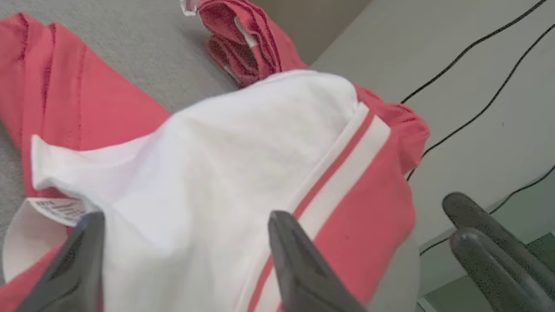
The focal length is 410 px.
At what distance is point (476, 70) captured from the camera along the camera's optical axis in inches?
36.42

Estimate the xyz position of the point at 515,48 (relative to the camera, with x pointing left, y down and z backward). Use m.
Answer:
(-0.441, -0.200, -0.895)

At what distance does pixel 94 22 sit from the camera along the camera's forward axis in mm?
296

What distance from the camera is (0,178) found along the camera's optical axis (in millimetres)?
148

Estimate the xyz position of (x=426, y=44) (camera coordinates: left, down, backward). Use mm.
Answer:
(-299, -227, -945)

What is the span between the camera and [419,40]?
950 mm

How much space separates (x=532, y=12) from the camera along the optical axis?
87.4 cm

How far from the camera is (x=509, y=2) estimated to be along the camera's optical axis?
881 mm

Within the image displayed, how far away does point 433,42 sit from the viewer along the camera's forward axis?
0.940m

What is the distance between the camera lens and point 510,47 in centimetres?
89.8

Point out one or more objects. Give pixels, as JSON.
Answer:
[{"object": "white panel", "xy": [200, 208]}]
